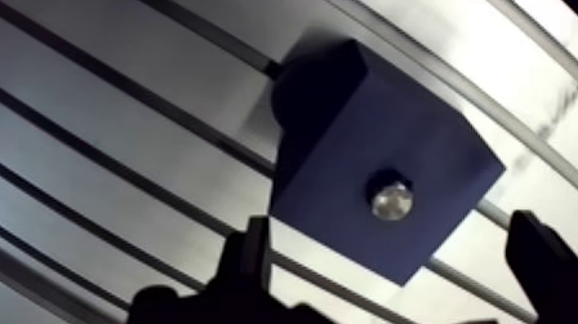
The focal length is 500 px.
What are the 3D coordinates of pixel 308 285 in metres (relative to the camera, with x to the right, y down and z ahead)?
(0.013, 0.080, 0.314)

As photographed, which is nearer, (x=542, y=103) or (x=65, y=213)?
(x=542, y=103)

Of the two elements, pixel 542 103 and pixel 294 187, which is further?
pixel 542 103

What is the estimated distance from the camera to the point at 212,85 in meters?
0.261

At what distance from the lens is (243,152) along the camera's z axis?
28.4cm

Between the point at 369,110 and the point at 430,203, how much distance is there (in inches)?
1.96

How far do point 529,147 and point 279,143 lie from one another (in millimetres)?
147

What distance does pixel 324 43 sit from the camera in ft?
0.816

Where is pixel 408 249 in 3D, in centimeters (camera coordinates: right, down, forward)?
(5.3, 3.9, 21.4)

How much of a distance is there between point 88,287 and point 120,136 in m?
0.127

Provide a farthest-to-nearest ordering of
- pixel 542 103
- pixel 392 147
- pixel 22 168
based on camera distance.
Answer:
pixel 22 168
pixel 542 103
pixel 392 147

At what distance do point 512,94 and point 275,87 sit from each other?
0.131 meters

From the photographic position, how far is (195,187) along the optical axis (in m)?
0.287

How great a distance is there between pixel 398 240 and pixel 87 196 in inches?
7.62

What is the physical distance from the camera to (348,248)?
0.215 metres

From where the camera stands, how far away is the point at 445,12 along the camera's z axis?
0.779ft

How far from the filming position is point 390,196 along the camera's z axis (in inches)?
7.67

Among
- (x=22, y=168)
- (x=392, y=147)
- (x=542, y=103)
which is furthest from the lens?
(x=22, y=168)

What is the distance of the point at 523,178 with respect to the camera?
0.273 m

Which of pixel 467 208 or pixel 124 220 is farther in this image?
pixel 124 220

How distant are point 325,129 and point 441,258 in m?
0.152

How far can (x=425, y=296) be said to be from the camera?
31.3 centimetres

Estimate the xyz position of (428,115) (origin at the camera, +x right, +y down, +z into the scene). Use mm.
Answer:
(55, -18, 189)
